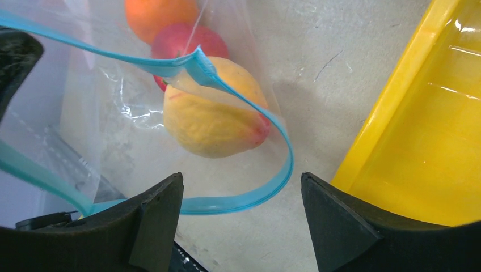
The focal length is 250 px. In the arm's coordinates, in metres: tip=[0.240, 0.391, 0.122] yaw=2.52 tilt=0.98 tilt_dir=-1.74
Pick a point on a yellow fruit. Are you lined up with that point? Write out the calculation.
Yellow fruit: at (218, 130)
Going straight down, the gripper lands at: (301, 169)
Offset right in the picture ~ -0.021 m
Offset up in the picture ~ 0.033 m
Picture right, in the arm's axes = (cos(yaw), sin(yaw)) = (cos(2.52), sin(2.52)) = (-0.813, 0.582)
Picture up, in the arm's axes = (-sin(yaw), cos(yaw)) = (-0.582, -0.813)
Move = offset right * picture right + offset up * picture up = -0.021 * (-0.813, 0.582) + 0.033 * (-0.582, -0.813) = (-0.002, -0.039) m
Goal = tip + move = (0.240, 0.391) + (-0.002, -0.039) = (0.238, 0.352) m
Length of the move = sqrt((-0.002)**2 + (-0.039)**2) = 0.039 m
Lined up (within 0.02 m)? 0.039 >= 0.02, so no
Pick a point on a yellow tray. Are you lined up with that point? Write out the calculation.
Yellow tray: at (409, 170)
Going straight down, the gripper lands at: (301, 169)
Offset right in the picture ~ 0.087 m
Offset up in the picture ~ 0.003 m
Picture right, in the arm's axes = (cos(yaw), sin(yaw)) = (cos(2.52), sin(2.52)) = (-0.813, 0.582)
Picture up, in the arm's axes = (-sin(yaw), cos(yaw)) = (-0.582, -0.813)
Move = offset right * picture right + offset up * picture up = 0.087 * (-0.813, 0.582) + 0.003 * (-0.582, -0.813) = (-0.072, 0.048) m
Goal = tip + move = (0.240, 0.391) + (-0.072, 0.048) = (0.168, 0.439) m
Length of the move = sqrt((-0.072)**2 + 0.048**2) = 0.087 m
Lined up (within 0.02 m)? 0.087 >= 0.02, so no
